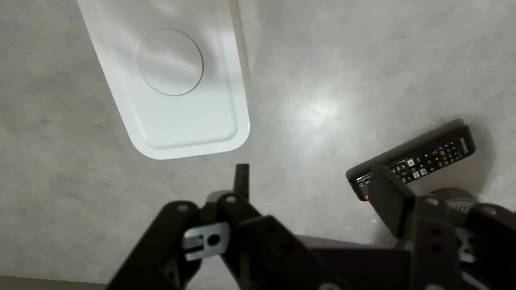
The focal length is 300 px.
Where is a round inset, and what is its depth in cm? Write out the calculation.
Pixel: (169, 57)
Endpoints: (137, 62), (203, 62)
Size in the image = 203 − 137 = 66 px
Real size ≈ 5.2 cm
Depth = focal length × real size / size in the image = 300 × 5.2 / 66 = 23.6 cm
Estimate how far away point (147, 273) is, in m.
0.08
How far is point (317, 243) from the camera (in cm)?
52.1
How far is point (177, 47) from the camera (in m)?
0.22
